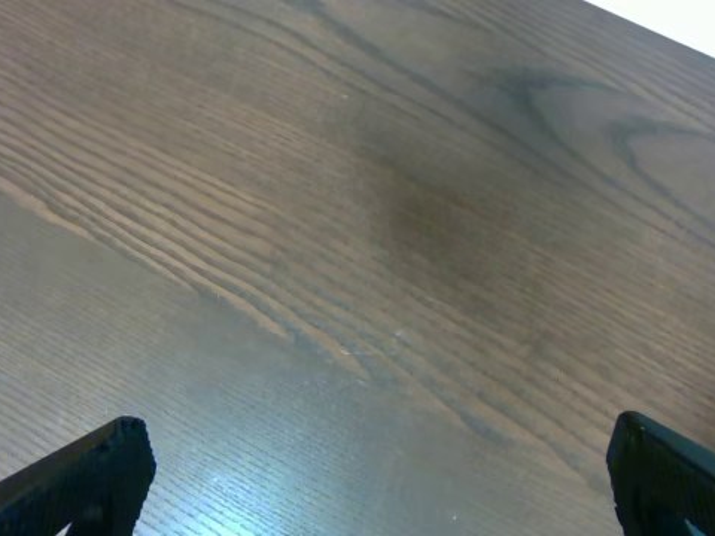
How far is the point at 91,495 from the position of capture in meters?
0.078

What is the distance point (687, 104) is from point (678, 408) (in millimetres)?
235

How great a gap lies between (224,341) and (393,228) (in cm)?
14.4

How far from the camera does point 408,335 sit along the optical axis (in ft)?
1.108

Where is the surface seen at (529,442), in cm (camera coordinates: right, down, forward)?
(11.7, 11.9, 32.4)

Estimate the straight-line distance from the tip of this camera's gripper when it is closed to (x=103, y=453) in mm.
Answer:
46

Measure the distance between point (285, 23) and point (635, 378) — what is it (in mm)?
376

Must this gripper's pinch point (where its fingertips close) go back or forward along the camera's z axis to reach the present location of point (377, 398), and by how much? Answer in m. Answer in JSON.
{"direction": "forward", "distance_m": 0.234}

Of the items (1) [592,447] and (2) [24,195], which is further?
(2) [24,195]

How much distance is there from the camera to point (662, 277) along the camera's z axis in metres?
0.347

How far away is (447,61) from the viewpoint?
14.96 inches

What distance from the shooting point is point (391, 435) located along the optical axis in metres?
0.325

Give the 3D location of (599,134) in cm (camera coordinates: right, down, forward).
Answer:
(18.8, -10.3, 36.9)

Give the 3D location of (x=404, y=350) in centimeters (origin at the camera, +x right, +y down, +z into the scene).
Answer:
(3.3, 5.7, 33.6)

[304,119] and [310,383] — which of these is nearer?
[310,383]

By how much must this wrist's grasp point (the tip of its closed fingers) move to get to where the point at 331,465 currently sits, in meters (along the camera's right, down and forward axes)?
(-0.018, 0.097, 0.226)

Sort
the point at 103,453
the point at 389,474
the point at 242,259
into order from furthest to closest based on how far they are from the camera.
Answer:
the point at 242,259
the point at 389,474
the point at 103,453

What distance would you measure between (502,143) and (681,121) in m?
0.145

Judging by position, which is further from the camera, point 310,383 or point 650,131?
point 650,131

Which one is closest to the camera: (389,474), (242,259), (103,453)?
(103,453)

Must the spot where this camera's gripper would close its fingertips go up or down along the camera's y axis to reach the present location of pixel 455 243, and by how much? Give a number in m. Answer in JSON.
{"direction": "up", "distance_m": 0.052}

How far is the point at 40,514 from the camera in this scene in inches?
2.63

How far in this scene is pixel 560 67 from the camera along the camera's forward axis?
14.95 inches

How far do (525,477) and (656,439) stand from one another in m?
0.273

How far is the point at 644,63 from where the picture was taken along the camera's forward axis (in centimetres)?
38.1

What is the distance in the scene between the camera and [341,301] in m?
0.342

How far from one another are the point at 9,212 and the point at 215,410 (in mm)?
209
